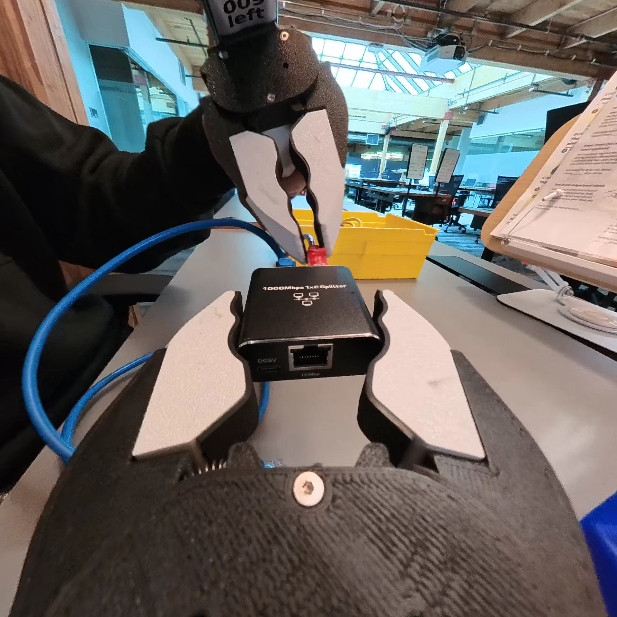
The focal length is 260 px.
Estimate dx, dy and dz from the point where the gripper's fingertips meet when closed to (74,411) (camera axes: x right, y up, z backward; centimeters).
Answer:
(-17.6, -8.5, -5.0)

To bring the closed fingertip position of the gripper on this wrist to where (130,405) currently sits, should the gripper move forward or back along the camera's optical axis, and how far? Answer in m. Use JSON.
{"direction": "back", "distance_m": 0.075}

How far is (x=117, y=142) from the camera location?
4.542 meters

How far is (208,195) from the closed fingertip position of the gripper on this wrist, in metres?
0.213

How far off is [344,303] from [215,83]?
0.168m

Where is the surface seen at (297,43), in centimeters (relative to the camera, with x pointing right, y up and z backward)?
(-0.7, 16.8, -16.4)

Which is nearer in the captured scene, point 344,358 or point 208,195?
point 344,358

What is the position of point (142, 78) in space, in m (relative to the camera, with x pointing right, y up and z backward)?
(-2.936, 4.080, -4.587)

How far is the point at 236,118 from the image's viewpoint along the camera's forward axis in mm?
167

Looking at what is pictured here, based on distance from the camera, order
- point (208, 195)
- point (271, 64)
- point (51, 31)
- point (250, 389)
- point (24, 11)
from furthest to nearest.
point (51, 31) → point (24, 11) → point (208, 195) → point (271, 64) → point (250, 389)

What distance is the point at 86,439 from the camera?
6.2 cm

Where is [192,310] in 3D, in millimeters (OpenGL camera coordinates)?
(-163, -2, -362)

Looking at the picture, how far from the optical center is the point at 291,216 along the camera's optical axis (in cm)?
16.2

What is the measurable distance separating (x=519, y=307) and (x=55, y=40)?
119.1 cm

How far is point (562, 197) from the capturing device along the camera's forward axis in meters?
0.375

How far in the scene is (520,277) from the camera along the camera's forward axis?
589 mm

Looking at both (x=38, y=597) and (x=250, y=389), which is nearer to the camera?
(x=38, y=597)

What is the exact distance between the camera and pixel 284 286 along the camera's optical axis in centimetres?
11.7

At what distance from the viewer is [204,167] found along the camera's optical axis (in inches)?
10.23

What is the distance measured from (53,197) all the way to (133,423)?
369mm

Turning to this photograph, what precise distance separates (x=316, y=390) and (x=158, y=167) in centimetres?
27.5

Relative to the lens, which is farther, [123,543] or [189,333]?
[189,333]

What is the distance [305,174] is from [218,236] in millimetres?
626

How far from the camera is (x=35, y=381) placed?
0.154 m

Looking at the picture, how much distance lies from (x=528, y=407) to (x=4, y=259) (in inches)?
20.05

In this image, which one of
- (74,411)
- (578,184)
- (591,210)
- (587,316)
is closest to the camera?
(74,411)

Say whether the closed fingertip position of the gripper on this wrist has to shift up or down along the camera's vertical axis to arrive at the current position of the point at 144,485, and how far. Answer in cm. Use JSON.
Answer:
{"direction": "down", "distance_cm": 4.5}
